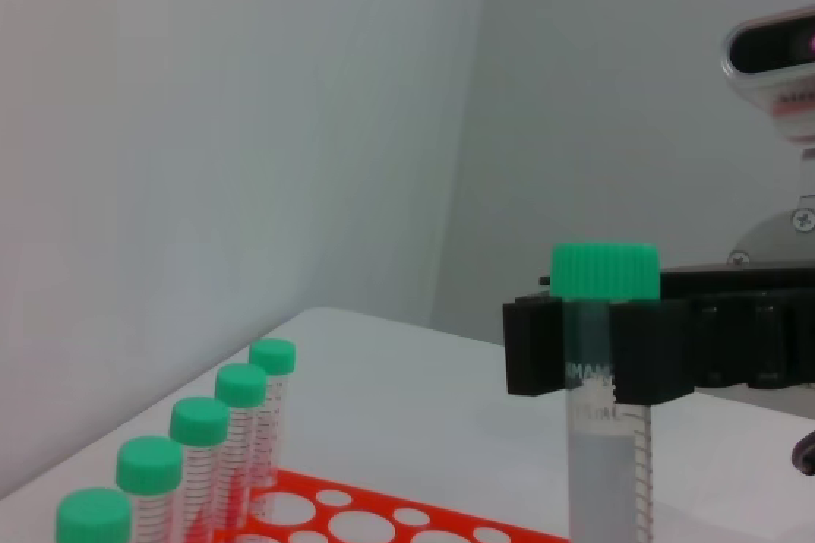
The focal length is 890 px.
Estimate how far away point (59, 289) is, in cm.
49.6
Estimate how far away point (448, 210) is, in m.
1.129
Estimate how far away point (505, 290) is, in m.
1.116
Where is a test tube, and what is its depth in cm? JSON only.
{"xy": [198, 417], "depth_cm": 34.4}
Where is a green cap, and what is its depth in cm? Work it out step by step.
Position in the image: (94, 515)
Edge pixels: (56, 523), (130, 523)
Apparent size = 130 − 56 = 74 px
True size ≈ 2.2 cm
Depth = focal length × true size ÷ apparent size = 890 × 2.2 ÷ 74 = 26.5 cm
